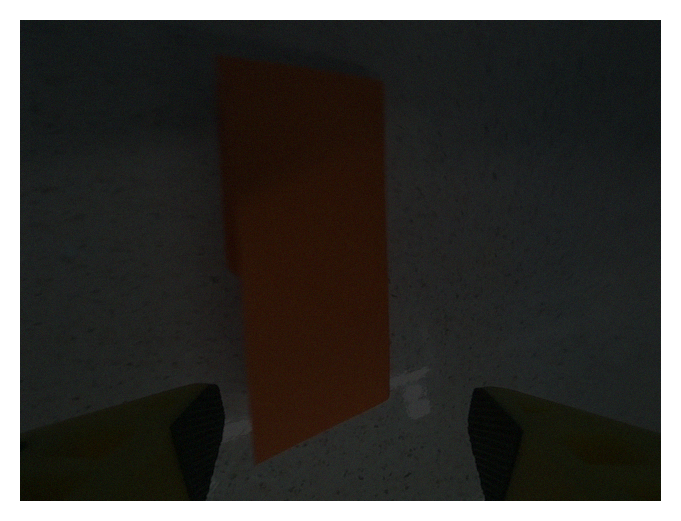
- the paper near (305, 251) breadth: 9.0 cm.
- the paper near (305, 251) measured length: 18.8 cm.
